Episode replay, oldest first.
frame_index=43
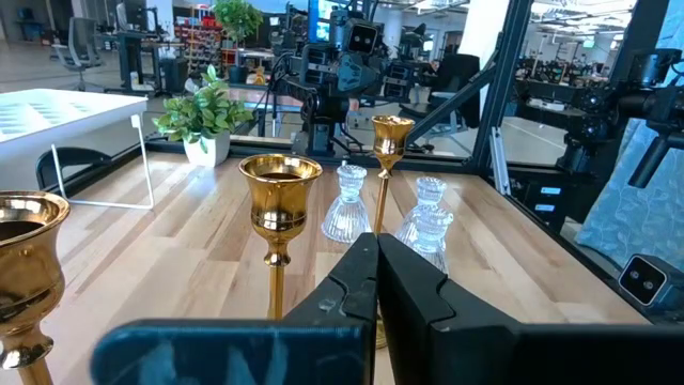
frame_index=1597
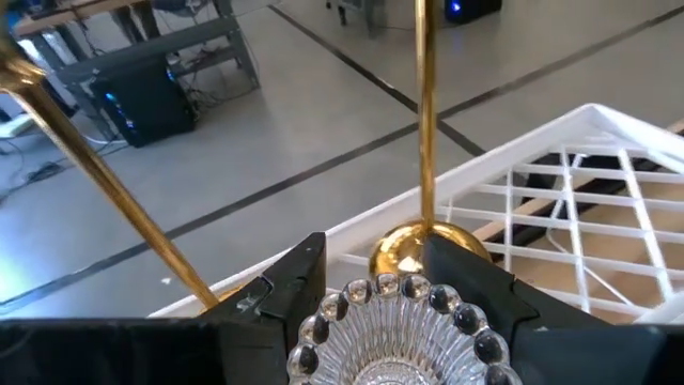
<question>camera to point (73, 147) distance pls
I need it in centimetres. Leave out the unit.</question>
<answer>9.7</answer>
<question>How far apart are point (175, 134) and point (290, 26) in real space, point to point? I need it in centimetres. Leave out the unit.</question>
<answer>197.0</answer>
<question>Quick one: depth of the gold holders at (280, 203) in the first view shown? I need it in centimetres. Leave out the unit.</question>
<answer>14.1</answer>
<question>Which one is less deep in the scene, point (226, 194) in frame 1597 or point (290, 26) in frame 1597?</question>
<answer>point (226, 194) in frame 1597</answer>
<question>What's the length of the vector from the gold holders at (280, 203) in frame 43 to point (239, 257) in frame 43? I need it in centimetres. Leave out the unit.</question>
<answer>25.8</answer>
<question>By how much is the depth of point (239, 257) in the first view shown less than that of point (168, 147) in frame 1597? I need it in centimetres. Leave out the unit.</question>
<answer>203.9</answer>
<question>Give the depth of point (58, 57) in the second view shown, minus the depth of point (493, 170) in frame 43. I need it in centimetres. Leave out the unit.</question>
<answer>165.9</answer>
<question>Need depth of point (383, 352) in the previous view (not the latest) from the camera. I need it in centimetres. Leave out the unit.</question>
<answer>28.3</answer>
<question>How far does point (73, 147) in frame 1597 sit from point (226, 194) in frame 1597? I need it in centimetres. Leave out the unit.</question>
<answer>192.9</answer>
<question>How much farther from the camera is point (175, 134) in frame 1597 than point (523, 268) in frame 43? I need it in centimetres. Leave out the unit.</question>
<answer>213.9</answer>
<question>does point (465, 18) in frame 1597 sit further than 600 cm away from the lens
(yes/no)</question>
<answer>No</answer>
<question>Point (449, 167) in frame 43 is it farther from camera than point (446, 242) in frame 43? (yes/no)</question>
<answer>Yes</answer>
